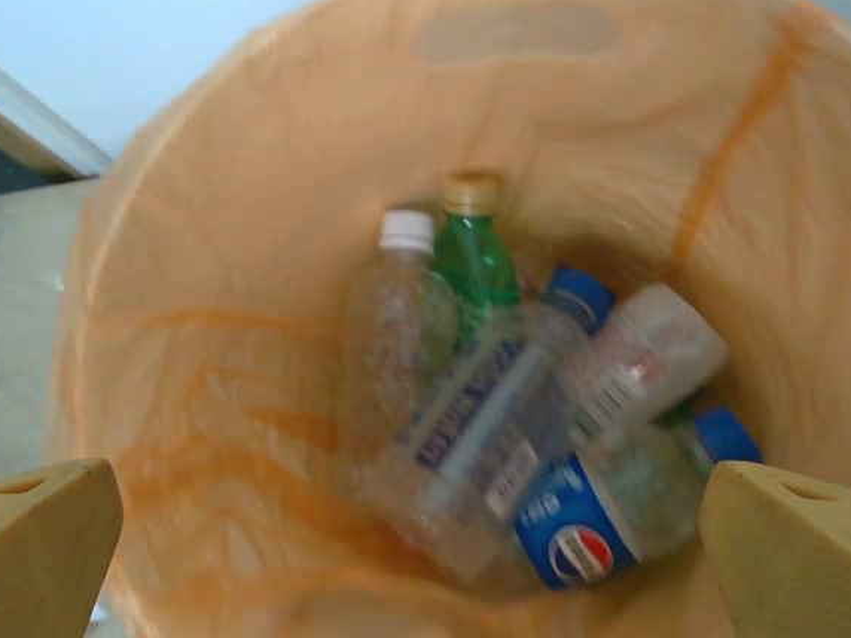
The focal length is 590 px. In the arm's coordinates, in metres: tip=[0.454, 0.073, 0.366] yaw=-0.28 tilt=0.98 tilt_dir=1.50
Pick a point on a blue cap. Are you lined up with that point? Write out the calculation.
Blue cap: pixel (725, 437)
Going straight down, the gripper lands at: (541, 551)
Offset right in the picture ≈ 0.088 m
Offset up in the picture ≈ 0.048 m
Picture right, in the arm's axes = (cos(yaw), sin(yaw)) = (cos(-0.28), sin(-0.28)) = (0.961, -0.276)
Picture up, in the arm's axes = (-sin(yaw), cos(yaw)) = (0.276, 0.961)
Move = offset right × picture right + offset up × picture up = 0.088 × (0.961, -0.276) + 0.048 × (0.276, 0.961) = (0.098, 0.022) m
Goal = tip + move = (0.454, 0.073) + (0.098, 0.022) = (0.552, 0.095) m
Length of the move = √(0.098² + 0.022²) = 0.100 m
Lined up (within 0.02 m)? 0.100 ≥ 0.02, so no
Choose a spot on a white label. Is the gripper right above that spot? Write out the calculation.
White label: pixel (519, 467)
Going straight down, the gripper lands at: (541, 551)
Offset right in the picture ≈ -0.003 m
Offset up in the picture ≈ 0.033 m
Picture right, in the arm's axes = (cos(yaw), sin(yaw)) = (cos(-0.28), sin(-0.28)) = (0.961, -0.276)
Picture up, in the arm's axes = (-sin(yaw), cos(yaw)) = (0.276, 0.961)
Move = offset right × picture right + offset up × picture up = -0.003 × (0.961, -0.276) + 0.033 × (0.276, 0.961) = (0.006, 0.033) m
Goal = tip + move = (0.454, 0.073) + (0.006, 0.033) = (0.460, 0.106) m
Length of the move = √(0.006² + 0.033²) = 0.034 m
Lined up (within 0.02 m)? 0.034 ≥ 0.02, so no
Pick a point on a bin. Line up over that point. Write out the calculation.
Bin: pixel (674, 116)
Going straight down, the gripper lands at: (541, 551)
Offset right in the picture ≈ 0.079 m
Offset up in the picture ≈ 0.158 m
Picture right, in the arm's axes = (cos(yaw), sin(yaw)) = (cos(-0.28), sin(-0.28)) = (0.961, -0.276)
Picture up, in the arm's axes = (-sin(yaw), cos(yaw)) = (0.276, 0.961)
Move = offset right × picture right + offset up × picture up = 0.079 × (0.961, -0.276) + 0.158 × (0.276, 0.961) = (0.120, 0.130) m
Goal = tip + move = (0.454, 0.073) + (0.120, 0.130) = (0.574, 0.203) m
Length of the move = √(0.120² + 0.130²) = 0.177 m
Lined up already (within 0.02 m)? 0.177 ≥ 0.02, so no
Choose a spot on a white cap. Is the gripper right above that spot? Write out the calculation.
White cap: pixel (406, 229)
Going straight down, the gripper lands at: (541, 551)
Offset right in the picture ≈ -0.055 m
Offset up in the picture ≈ 0.164 m
Picture right, in the arm's axes = (cos(yaw), sin(yaw)) = (cos(-0.28), sin(-0.28)) = (0.961, -0.276)
Picture up, in the arm's axes = (-sin(yaw), cos(yaw)) = (0.276, 0.961)
Move = offset right × picture right + offset up × picture up = -0.055 × (0.961, -0.276) + 0.164 × (0.276, 0.961) = (-0.008, 0.173) m
Goal = tip + move = (0.454, 0.073) + (-0.008, 0.173) = (0.446, 0.246) m
Length of the move = √((-0.008)² + 0.173²) = 0.173 m
Lined up (within 0.02 m)? 0.173 ≥ 0.02, so no
